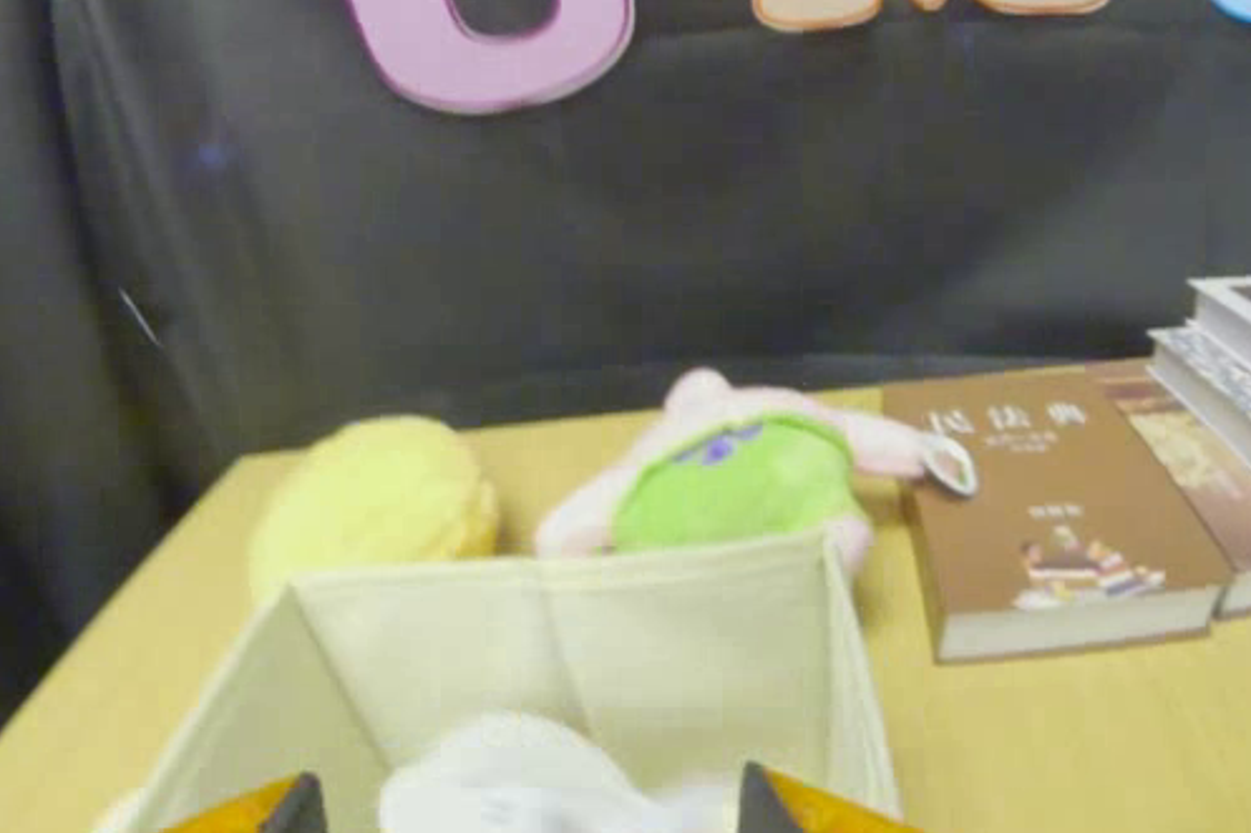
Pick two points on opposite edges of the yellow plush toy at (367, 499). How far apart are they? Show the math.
Physical size ≈ 15.1 cm
Endpoints: (259, 522), (483, 476)
Apparent size = √((483 − 259)² + (522 − 476)²) = 229 px
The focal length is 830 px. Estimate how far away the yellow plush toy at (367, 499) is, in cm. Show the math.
Depth = focal length × physical size ÷ apparent size = 830 × 15.1 ÷ 229 = 54.7 cm
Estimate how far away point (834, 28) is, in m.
0.541
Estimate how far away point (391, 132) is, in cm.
66.2
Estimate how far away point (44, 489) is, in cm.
75.7
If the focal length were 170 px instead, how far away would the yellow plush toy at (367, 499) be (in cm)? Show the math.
Depth = focal length × physical size ÷ apparent size = 170 × 15.1 ÷ 229 = 11.2 cm
